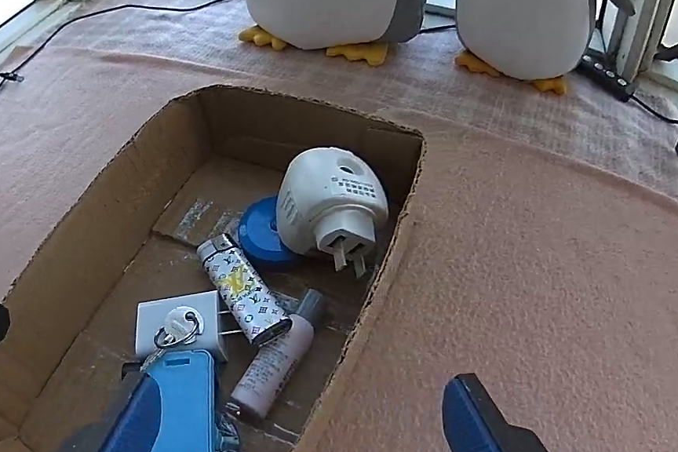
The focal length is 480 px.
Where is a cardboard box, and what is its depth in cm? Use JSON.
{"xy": [220, 147], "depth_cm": 34.1}
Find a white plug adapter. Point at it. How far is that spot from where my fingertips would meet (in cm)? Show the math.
Where the fingertips would meet: at (304, 385), depth ~ 12.9 cm
White plug adapter: at (329, 205), depth ~ 23.0 cm
Forward = object depth - fingertip depth = 23.0 - 12.9 = 10.1 cm
Right of the fingertips ~ 1.3 cm
Down from the fingertips ~ -5.9 cm
Distance = sqrt(forward**2 + right**2 + down**2) = sqrt(10.1**2 + 1.3**2 + (-5.9)**2) = 11.8 cm
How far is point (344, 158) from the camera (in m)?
0.251
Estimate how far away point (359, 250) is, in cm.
24.0
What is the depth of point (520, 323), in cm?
24.9
